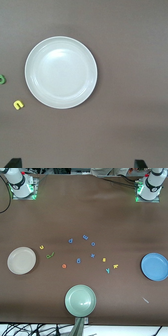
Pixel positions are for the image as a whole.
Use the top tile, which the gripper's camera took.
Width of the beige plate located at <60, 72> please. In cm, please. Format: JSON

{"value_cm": 20.1}

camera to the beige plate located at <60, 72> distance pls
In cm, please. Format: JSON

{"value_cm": 54.2}

